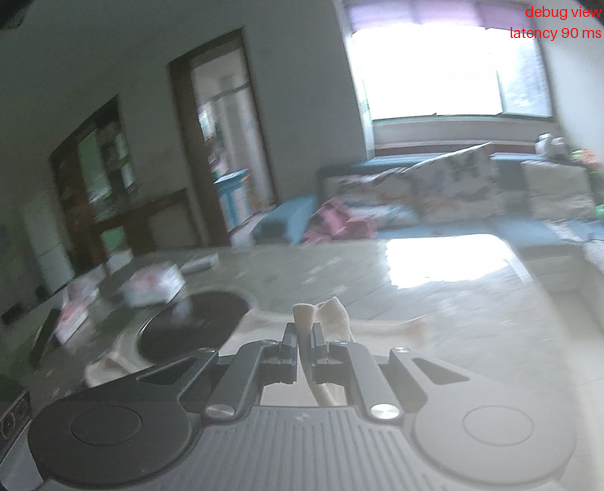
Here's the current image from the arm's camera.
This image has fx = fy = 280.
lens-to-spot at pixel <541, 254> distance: 1.0 m
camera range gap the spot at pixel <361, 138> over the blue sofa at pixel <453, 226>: 0.4 m
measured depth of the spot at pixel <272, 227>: 1.4 m
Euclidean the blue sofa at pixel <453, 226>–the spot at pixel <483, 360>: 1.4 m
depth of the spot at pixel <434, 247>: 0.6 m
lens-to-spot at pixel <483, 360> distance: 0.3 m
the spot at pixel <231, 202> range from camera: 3.3 m
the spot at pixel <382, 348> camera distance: 0.3 m
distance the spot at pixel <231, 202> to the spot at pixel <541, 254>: 3.2 m
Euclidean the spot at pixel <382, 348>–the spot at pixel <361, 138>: 1.9 m
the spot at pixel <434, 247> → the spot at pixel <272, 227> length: 1.0 m
